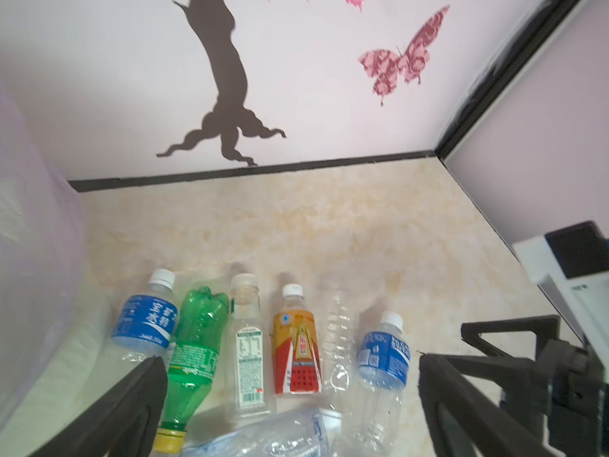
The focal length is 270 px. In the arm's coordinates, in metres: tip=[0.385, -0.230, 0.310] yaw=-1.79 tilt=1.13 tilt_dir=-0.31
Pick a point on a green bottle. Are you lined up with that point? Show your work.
Green bottle: pixel (194, 348)
Spot straight below the gripper: (240, 417)
Gap right in the picture ≈ -0.060 m
Gap up in the picture ≈ 0.061 m
Picture right, in the arm's axes = (cos(yaw), sin(yaw)) = (cos(-1.79), sin(-1.79)) = (-0.217, -0.976)
Picture up, in the arm's axes = (-sin(yaw), cos(yaw)) = (0.976, -0.217)
Move = gap right * picture right + gap up * picture up = -0.060 * (-0.217, -0.976) + 0.061 * (0.976, -0.217) = (0.073, 0.045) m
New position = tip + move = (0.385, -0.230) + (0.073, 0.045) = (0.458, -0.185) m
Length of the move = sqrt(0.073^2 + 0.045^2) = 0.086 m
Lined up (within 0.02 m)? 0.086 >= 0.02, so no
